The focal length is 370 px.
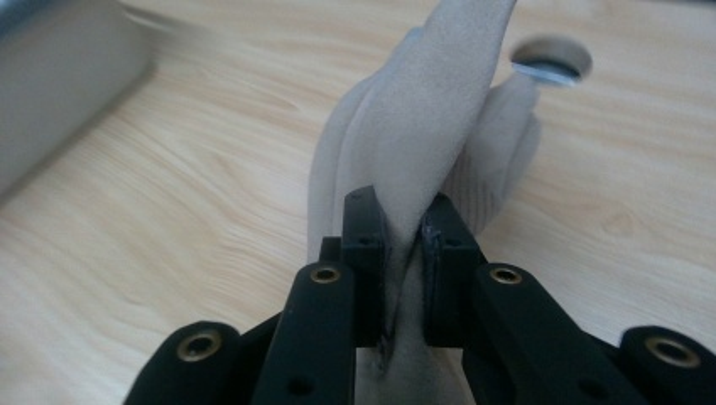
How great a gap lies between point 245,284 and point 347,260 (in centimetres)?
13.2

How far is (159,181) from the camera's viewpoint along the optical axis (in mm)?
241

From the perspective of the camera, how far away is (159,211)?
0.746ft

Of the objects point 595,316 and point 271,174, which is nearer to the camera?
point 595,316

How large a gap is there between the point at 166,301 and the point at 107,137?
0.15 m

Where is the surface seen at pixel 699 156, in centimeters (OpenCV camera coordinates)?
(18.0, -2.4, 19.1)

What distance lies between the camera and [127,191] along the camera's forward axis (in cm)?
24.1

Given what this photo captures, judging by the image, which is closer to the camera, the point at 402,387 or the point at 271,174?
the point at 402,387

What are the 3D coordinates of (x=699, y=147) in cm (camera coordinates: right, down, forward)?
(18.2, -2.9, 19.4)

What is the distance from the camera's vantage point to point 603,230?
7.01 inches

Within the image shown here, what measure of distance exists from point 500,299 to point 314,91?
229 millimetres

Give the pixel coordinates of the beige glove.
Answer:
(423,144)

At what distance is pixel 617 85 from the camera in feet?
0.74

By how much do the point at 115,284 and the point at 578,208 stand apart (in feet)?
0.83

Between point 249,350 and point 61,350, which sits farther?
point 61,350

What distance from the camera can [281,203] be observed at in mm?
216

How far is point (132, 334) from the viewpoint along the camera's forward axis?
0.615 ft

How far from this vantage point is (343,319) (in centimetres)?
6.0
